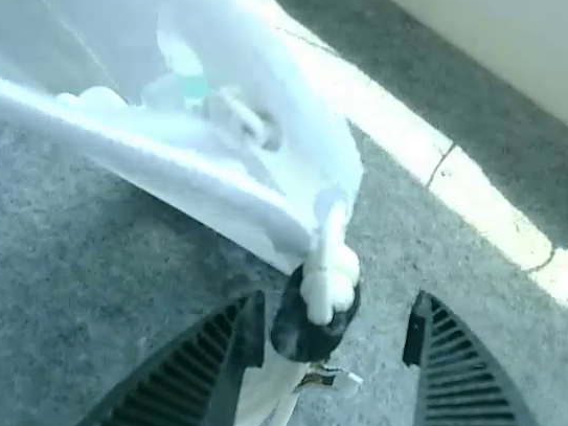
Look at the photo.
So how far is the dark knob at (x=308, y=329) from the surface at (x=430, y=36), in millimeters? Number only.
374
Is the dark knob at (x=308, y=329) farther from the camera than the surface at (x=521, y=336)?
no
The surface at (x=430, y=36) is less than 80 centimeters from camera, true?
yes
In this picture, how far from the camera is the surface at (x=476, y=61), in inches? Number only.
16.3
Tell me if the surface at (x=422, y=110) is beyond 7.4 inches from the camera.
yes
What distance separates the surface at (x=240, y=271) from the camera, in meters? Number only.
0.268
